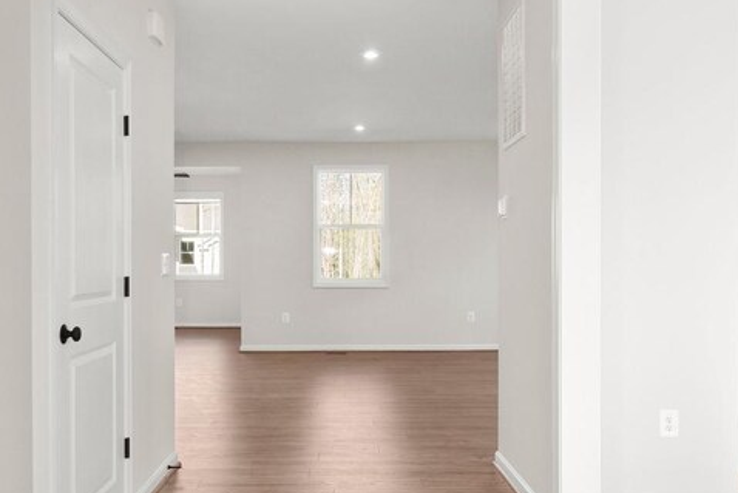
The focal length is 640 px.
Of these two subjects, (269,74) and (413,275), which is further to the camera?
(413,275)

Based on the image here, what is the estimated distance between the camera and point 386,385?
6.02 metres

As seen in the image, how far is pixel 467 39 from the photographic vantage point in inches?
180

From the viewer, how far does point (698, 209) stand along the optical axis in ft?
9.90

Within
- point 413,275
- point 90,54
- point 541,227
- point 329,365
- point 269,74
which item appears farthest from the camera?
point 413,275

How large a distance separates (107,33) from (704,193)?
271 cm

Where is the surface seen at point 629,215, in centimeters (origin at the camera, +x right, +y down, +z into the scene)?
(118, -14, 300)

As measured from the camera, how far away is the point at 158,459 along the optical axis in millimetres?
3268

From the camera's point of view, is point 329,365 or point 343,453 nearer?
point 343,453

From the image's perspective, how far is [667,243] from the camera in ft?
9.87

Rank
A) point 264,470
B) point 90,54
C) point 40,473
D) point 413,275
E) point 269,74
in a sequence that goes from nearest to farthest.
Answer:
point 40,473 → point 90,54 → point 264,470 → point 269,74 → point 413,275

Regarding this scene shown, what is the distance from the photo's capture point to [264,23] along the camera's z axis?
13.7 feet

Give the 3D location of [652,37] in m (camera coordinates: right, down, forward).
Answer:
(1.28, -0.94, 3.01)

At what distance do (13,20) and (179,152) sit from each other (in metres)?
6.65

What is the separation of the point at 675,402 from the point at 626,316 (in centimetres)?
46

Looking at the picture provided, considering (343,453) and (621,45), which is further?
(343,453)

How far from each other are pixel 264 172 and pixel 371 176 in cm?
141

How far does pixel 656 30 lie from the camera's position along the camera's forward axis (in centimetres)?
301

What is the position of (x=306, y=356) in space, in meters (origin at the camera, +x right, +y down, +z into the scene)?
(-0.78, 1.35, 7.83)

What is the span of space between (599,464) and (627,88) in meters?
1.66

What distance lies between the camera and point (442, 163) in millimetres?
8561

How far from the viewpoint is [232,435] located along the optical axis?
4250mm

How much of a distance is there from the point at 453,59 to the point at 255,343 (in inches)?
185
